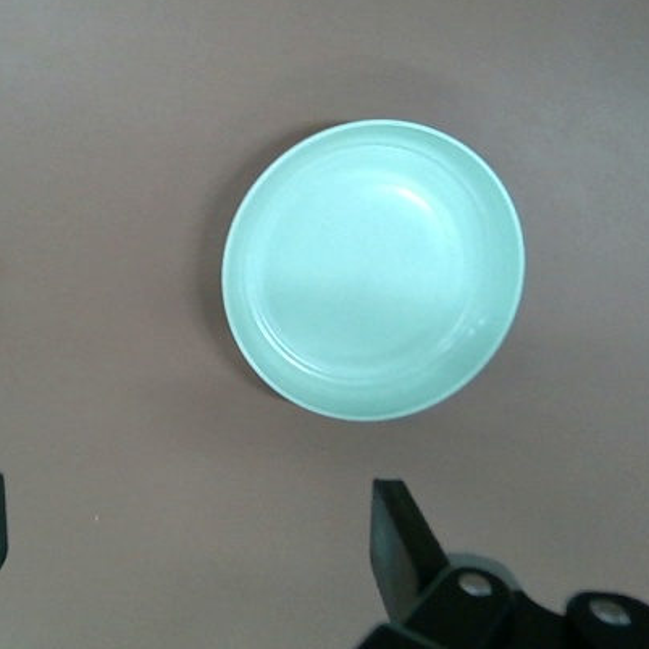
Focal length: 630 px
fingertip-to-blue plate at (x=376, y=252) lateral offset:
Right 10.9 cm.
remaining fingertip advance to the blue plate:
26.3 cm.
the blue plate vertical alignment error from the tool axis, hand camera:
Up 3.7 cm.
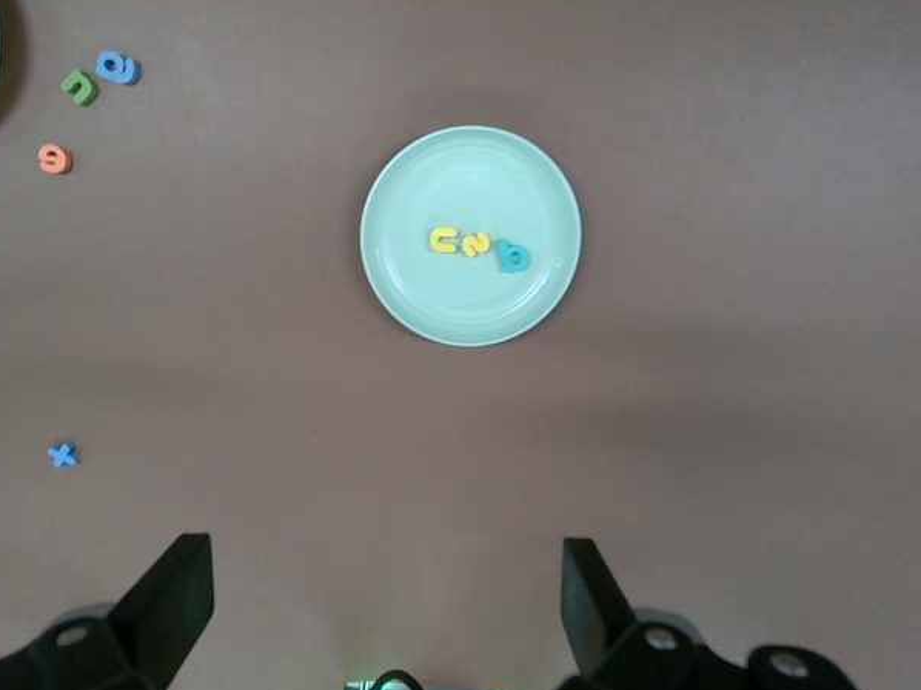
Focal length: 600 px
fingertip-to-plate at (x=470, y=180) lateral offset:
Right 5.0 cm.
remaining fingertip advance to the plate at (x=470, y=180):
40.3 cm.
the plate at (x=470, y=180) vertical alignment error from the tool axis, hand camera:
Up 15.4 cm.
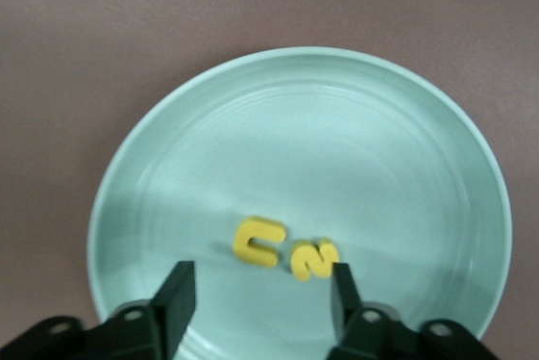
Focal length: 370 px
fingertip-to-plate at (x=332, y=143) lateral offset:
Right 3.3 cm.
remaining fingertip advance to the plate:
2.9 cm.
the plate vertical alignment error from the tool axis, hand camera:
Up 5.8 cm.
